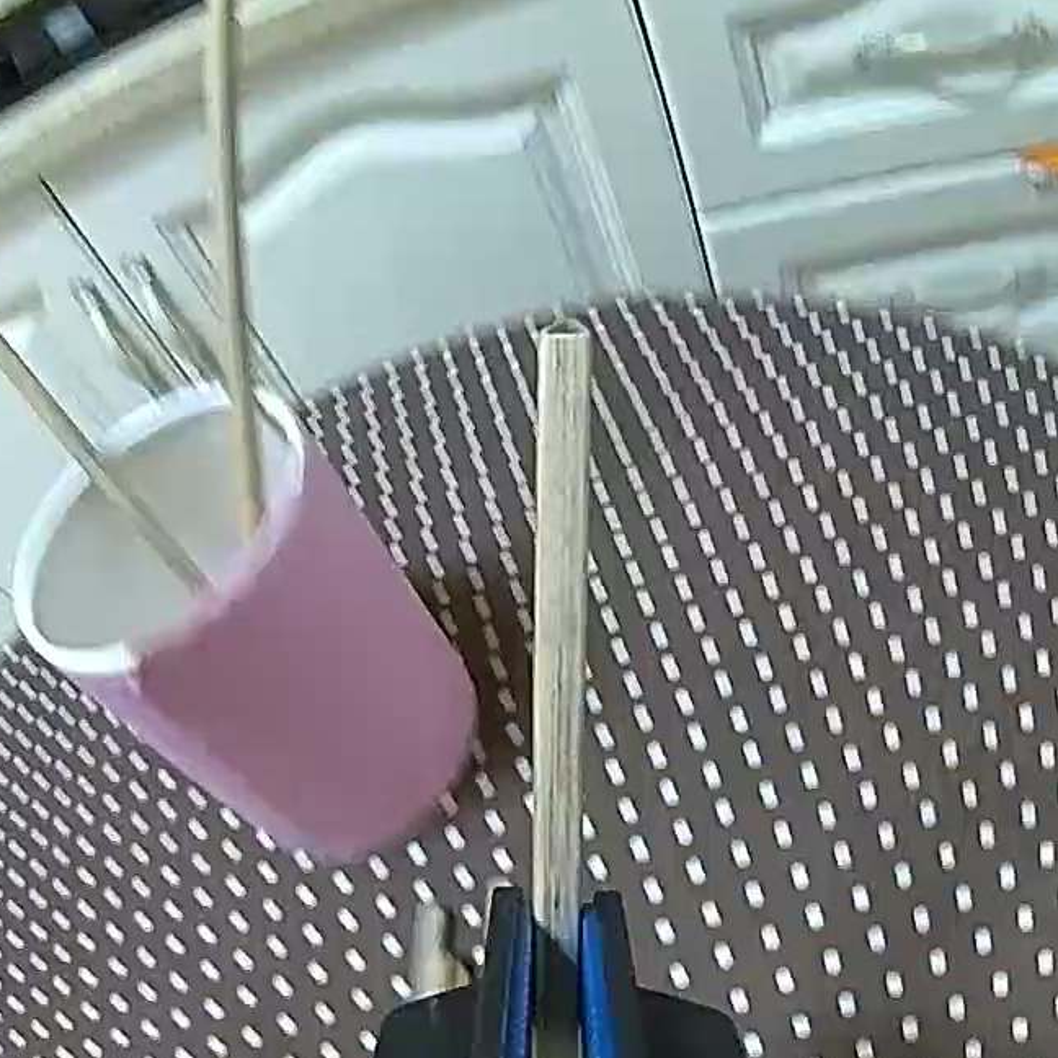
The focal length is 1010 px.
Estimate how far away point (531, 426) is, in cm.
34.5
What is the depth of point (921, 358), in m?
0.312
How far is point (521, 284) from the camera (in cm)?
69.1
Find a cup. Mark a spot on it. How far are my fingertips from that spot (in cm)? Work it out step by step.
Where the fingertips would meet: pixel (556, 948), depth ≈ 12.9 cm
Cup: pixel (291, 686), depth ≈ 21.7 cm
Forward = object depth - fingertip depth = 21.7 - 12.9 = 8.8 cm
Right of the fingertips ≈ -5.8 cm
Down from the fingertips ≈ -3.3 cm
Distance = sqrt(forward^2 + right^2 + down^2) = sqrt(8.8^2 + (-5.8)^2 + (-3.3)^2) = 11.0 cm
